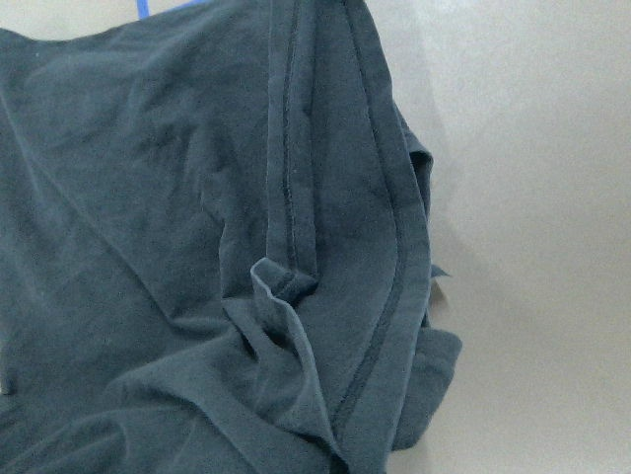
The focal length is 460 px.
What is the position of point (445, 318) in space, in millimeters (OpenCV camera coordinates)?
(85, 55, 301)

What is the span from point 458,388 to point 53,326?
302mm

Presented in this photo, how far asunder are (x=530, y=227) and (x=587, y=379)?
99mm

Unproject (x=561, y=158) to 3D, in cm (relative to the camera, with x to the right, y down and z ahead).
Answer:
(16.1, -5.1, 30.0)

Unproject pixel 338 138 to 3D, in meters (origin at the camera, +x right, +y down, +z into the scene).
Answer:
(0.016, -0.070, 0.328)

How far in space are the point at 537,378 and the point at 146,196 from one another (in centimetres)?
30.4

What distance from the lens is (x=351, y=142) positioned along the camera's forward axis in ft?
1.06

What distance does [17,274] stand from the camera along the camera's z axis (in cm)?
36.8

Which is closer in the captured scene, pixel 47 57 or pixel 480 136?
pixel 480 136

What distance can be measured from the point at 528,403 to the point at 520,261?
89mm

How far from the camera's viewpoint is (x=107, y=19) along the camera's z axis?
39.0cm

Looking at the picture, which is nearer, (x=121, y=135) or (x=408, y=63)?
(x=408, y=63)

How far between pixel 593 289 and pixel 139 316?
0.31 metres

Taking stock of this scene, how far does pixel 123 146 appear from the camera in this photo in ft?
1.19

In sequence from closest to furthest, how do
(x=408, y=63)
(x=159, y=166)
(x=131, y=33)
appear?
(x=408, y=63)
(x=159, y=166)
(x=131, y=33)

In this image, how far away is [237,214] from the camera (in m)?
0.34

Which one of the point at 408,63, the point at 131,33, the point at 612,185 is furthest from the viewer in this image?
the point at 131,33

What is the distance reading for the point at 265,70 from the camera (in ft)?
1.13

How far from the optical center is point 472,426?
0.950ft

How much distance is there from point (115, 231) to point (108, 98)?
0.11 m

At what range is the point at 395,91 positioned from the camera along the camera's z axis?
32.9cm

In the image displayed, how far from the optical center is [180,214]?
0.35 meters
